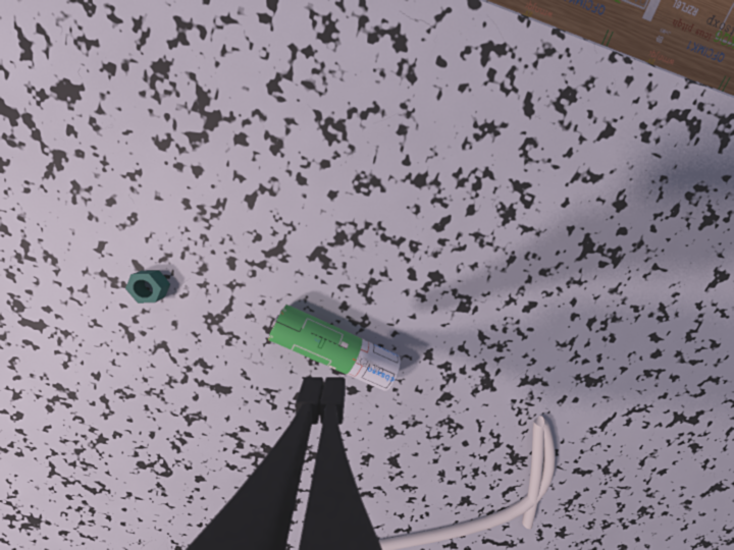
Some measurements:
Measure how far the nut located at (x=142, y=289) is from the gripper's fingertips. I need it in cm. approx. 11.7cm
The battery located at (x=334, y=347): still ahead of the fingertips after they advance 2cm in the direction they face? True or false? true
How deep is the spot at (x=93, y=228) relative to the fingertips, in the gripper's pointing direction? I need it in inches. approx. 1.9in
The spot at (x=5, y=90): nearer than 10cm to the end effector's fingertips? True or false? false
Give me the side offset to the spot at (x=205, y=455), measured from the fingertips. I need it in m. 0.088m to the left
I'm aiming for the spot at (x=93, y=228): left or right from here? left
